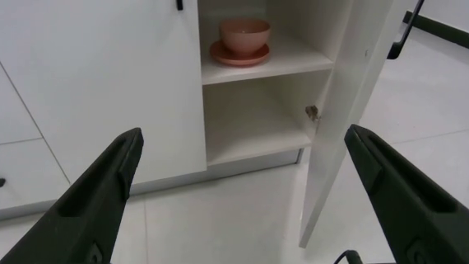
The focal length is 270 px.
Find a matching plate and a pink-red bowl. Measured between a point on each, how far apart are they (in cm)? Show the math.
Matching plate: at (240, 56), depth ≈ 71.1 cm
Pink-red bowl: at (244, 35), depth ≈ 67.6 cm
Gap in the image plane ≈ 4.3 cm
Depth gap = 71.1 − 67.6 = 3.5 cm
Straight-line distance = √(gap in the image plane² + depth gap²) = √(4.3² + 3.5²) = 5.5 cm
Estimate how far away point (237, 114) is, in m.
0.99
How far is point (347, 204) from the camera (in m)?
0.86
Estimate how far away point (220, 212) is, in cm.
83.9
